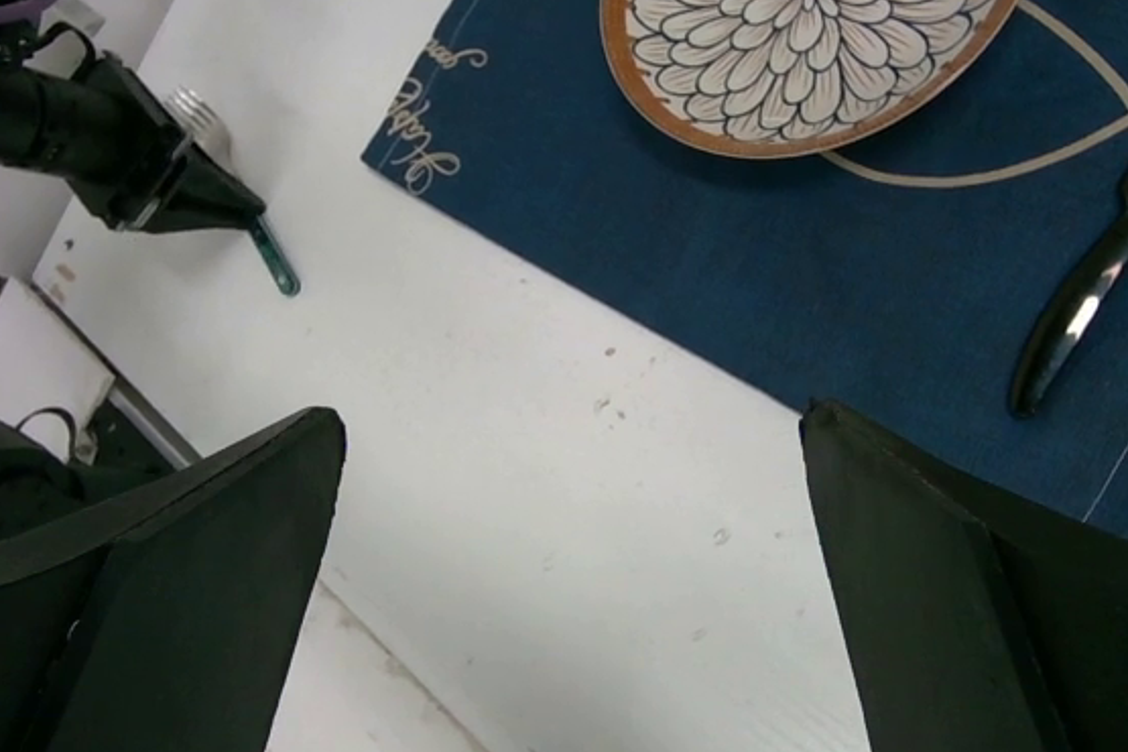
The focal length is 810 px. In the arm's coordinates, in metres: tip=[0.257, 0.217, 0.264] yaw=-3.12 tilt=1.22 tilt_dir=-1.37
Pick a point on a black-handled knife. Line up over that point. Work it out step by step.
Black-handled knife: pixel (1104, 281)
Where the gripper would land: (832, 504)
Offset right in the image ≈ 0.117 m
Offset up in the image ≈ 0.079 m
Image right, in the arm's axes = (cos(yaw), sin(yaw)) = (cos(-3.12), sin(-3.12)) = (-1.000, -0.022)
Image up, in the arm's axes = (-sin(yaw), cos(yaw)) = (0.022, -1.000)
Move = offset right · image right + offset up · image up = 0.117 · (-1.000, -0.022) + 0.079 · (0.022, -1.000) = (-0.115, -0.082) m
Target = tip + move = (0.257, 0.217) + (-0.115, -0.082) = (0.142, 0.135) m
Length of the move = √((-0.115)² + (-0.082)²) = 0.141 m
Lined up before moving (within 0.02 m)? 0.141 ≥ 0.02, so no
